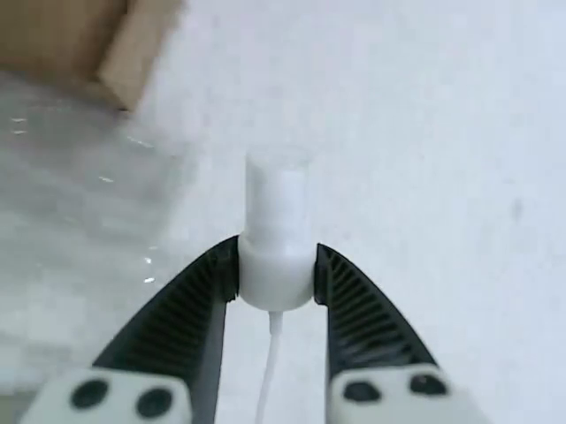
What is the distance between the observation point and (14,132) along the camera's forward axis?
0.21 m

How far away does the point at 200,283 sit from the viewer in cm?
11.3

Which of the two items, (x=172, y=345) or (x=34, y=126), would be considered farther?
(x=34, y=126)

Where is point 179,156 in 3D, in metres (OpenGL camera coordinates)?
(-0.064, 0.032, -0.228)

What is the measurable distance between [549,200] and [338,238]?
0.15 meters

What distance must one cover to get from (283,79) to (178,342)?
0.19m

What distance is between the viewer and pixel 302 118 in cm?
24.1

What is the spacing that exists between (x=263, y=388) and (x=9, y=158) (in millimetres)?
187

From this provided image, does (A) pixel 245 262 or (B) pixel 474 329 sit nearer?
(A) pixel 245 262

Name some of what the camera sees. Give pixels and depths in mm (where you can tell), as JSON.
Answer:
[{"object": "thin dip tube", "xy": [269, 371], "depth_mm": 231}, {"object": "cardboard box", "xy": [124, 44]}]

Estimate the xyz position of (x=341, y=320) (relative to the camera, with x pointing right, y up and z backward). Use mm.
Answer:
(13, -27, -101)

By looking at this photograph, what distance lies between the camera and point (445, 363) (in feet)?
0.84

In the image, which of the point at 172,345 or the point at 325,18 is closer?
the point at 172,345

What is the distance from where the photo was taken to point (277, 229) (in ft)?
0.41

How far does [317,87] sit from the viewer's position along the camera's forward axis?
24.4 cm

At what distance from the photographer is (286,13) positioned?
9.74 inches

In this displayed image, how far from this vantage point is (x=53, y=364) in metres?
0.21

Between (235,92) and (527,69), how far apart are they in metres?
0.19
